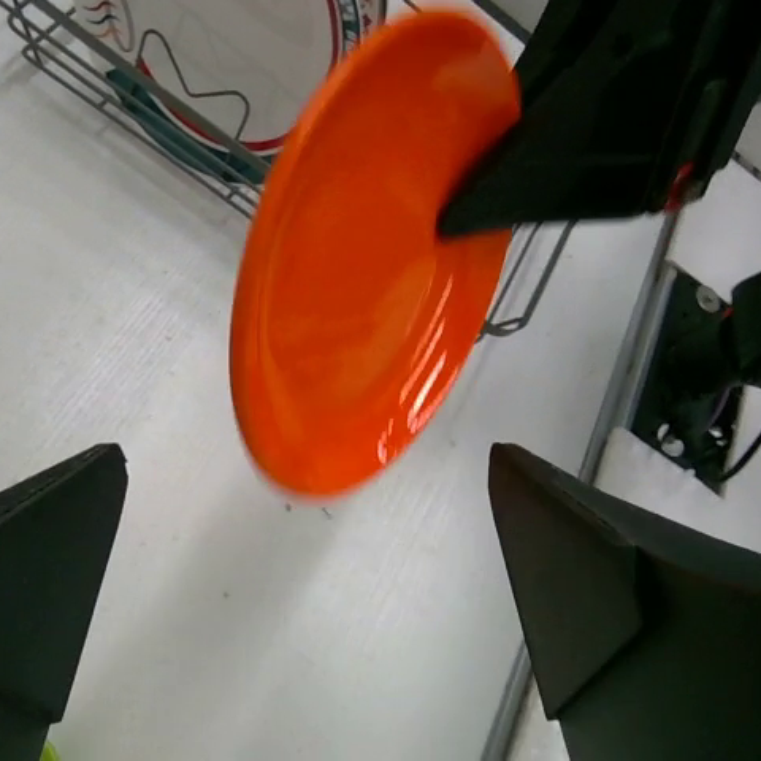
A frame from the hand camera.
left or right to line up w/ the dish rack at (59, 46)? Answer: left
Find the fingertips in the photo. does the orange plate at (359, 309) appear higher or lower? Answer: higher
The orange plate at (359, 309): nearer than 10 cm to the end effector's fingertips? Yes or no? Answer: yes
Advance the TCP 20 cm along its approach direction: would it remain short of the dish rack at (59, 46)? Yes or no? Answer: yes
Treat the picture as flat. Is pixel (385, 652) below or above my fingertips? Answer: below
